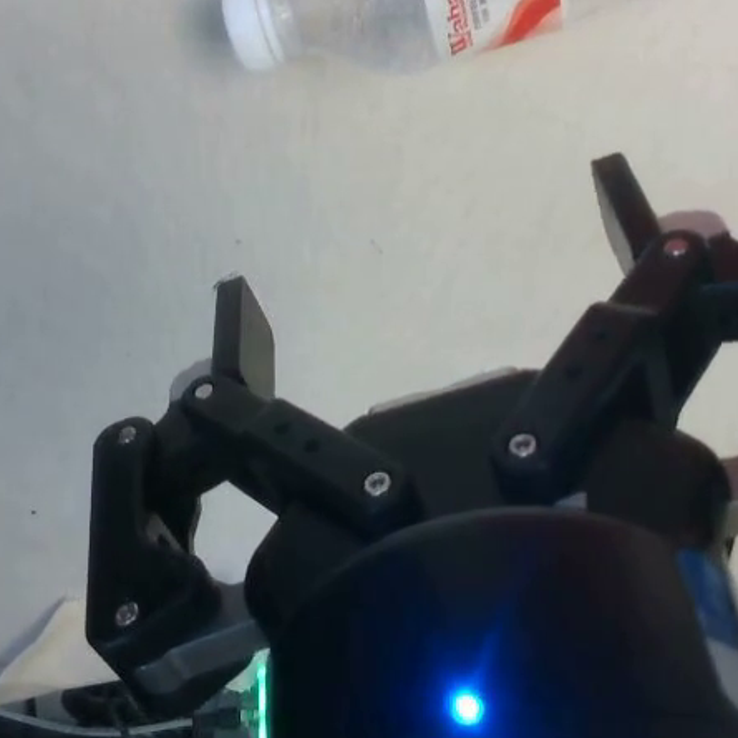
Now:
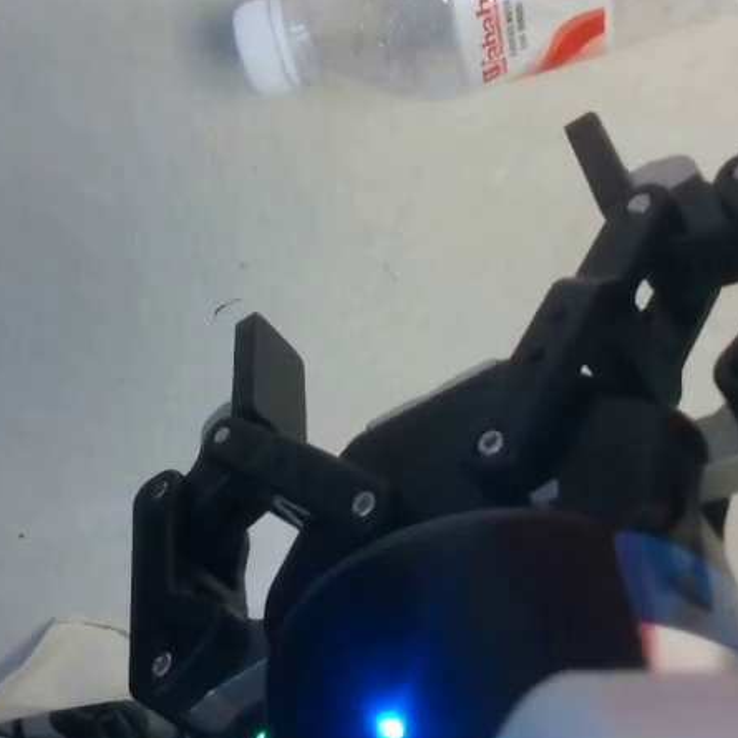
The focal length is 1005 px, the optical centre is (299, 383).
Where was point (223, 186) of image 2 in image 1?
[217, 164]
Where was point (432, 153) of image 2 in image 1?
[412, 131]
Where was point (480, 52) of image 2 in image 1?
[446, 25]
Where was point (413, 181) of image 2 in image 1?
[395, 158]
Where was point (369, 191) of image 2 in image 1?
[354, 168]
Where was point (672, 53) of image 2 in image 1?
[633, 33]
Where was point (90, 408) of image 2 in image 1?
[96, 384]
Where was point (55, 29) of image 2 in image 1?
[60, 16]
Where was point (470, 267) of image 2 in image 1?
[452, 242]
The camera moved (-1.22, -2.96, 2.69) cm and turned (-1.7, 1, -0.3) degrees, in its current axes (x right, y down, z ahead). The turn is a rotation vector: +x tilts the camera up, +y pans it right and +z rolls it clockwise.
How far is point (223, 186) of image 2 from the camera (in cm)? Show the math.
Same point in image 1: (217, 164)
Lens distortion: small
Without the rotation = (217, 164) rotated by (1.7, -1, 0.3) degrees = (200, 132)
Parallax in y = 132 - 186 = -54 px
Pixels from centre = 132 - 383 = -251 px
Depth = (focal length · move down - pixels from centre · move ahead) / parallax = (1005 · (-2.96) - (-251) · 2.69) / (-54) = (-2974.8 - (-675.19)) / (-54) = -2299.61 / (-54) = 42.6 cm
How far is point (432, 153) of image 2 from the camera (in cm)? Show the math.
Same point in image 1: (412, 131)
Lens distortion: small
Without the rotation = (412, 131) rotated by (1.7, -1, 0.3) degrees = (396, 100)
Parallax in y = 100 - 153 = -53 px
Pixels from centre = 100 - 383 = -283 px
Depth = (focal length · move down - pixels from centre · move ahead) / parallax = (1005 · (-2.96) - (-283) · 2.69) / (-53) = (-2974.8 - (-761.27)) / (-53) = -2213.53 / (-53) = 41.8 cm
